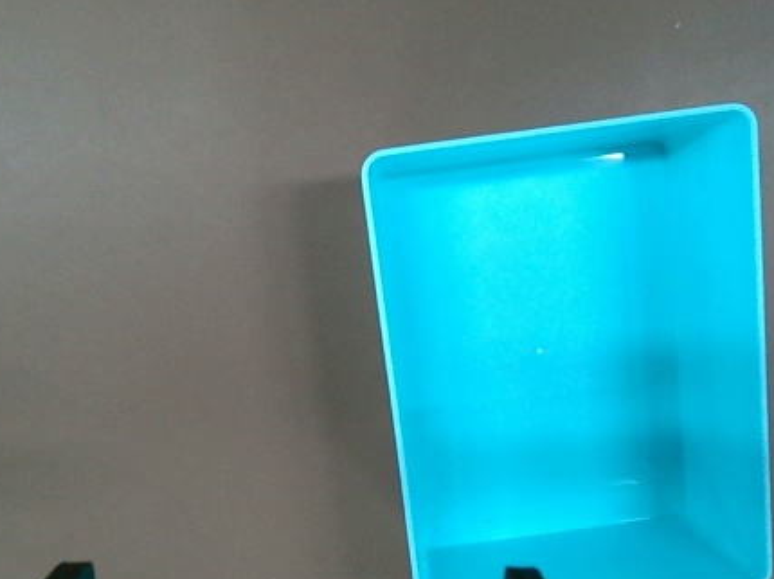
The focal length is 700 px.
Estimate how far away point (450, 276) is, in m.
0.52
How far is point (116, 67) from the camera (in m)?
0.50
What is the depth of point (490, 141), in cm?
41.3
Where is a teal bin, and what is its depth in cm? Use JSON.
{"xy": [569, 272], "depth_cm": 51.9}
